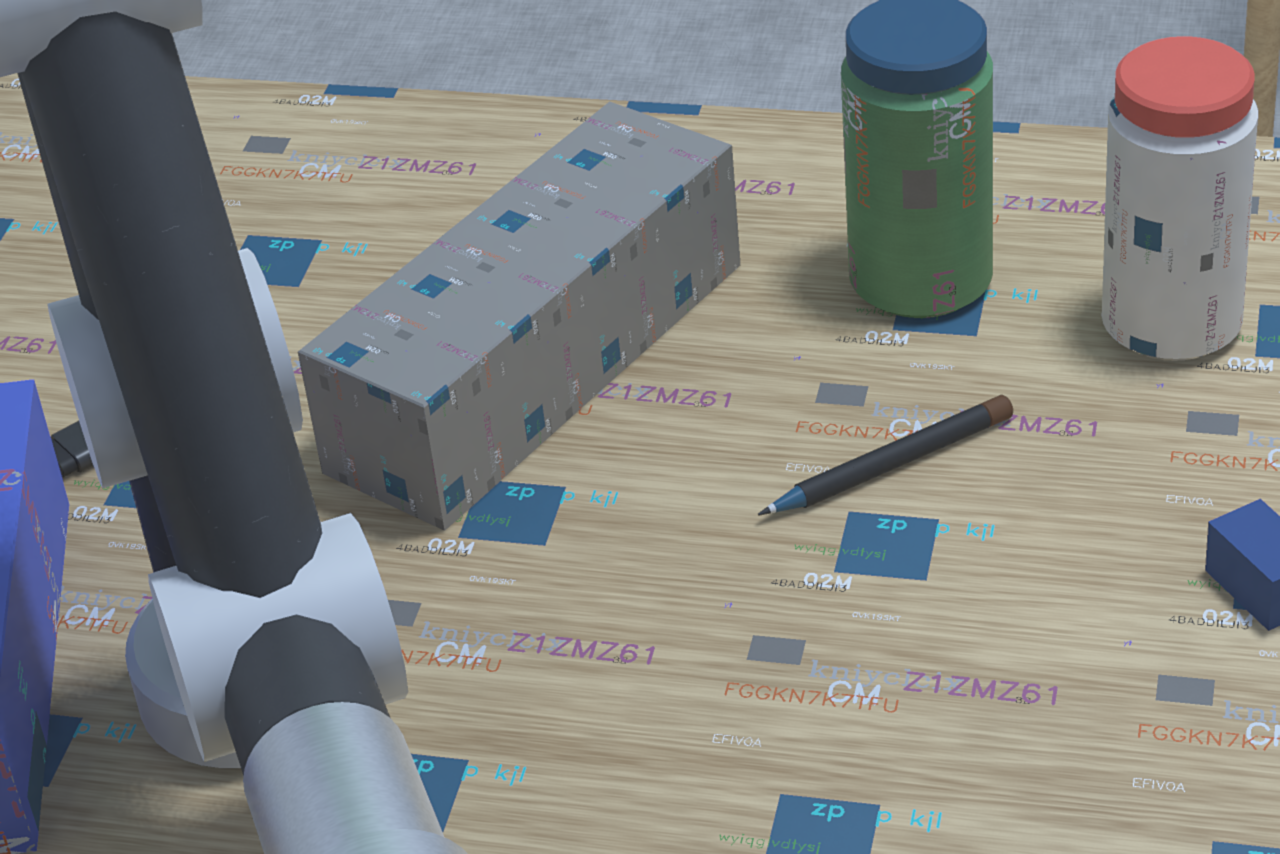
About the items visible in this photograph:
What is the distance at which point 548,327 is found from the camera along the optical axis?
1182 millimetres

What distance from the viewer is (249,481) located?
94.9cm

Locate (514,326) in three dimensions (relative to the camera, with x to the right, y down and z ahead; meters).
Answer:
(-0.052, -0.041, 1.163)

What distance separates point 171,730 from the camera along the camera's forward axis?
1070mm

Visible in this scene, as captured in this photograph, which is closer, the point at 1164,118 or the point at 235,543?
the point at 235,543

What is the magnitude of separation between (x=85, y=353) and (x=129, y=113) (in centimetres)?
9.2

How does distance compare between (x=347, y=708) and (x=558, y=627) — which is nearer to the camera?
(x=347, y=708)

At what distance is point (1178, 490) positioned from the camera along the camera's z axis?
115.6 centimetres

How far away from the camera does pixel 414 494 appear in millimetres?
1170

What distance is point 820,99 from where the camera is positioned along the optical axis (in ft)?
8.494

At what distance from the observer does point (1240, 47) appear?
102.31 inches

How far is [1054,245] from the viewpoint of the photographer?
1289mm

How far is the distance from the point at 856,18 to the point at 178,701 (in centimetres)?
40.8

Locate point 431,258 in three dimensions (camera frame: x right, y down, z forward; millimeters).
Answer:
(-89, -72, 1204)

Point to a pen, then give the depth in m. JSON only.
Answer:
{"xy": [893, 455], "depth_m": 1.172}

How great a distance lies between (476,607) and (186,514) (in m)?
0.208

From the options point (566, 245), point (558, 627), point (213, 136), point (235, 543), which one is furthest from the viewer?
point (213, 136)

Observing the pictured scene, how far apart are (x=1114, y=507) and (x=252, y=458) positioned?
38.3cm

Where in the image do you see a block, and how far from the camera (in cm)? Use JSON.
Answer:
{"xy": [1248, 559], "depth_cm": 108.4}
